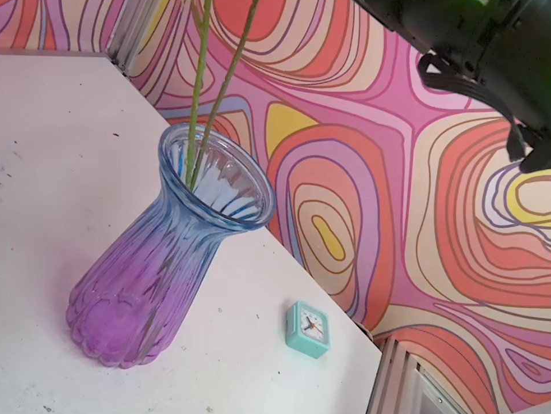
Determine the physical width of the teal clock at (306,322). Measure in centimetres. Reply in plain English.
Width-wise, the teal clock at (306,322) comes in at 7.0 centimetres.
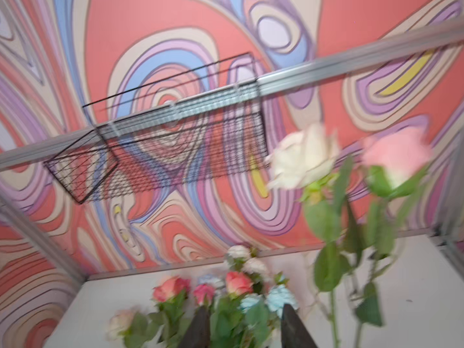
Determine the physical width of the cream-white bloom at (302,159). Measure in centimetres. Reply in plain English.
Width-wise, the cream-white bloom at (302,159) comes in at 7.2 centimetres.
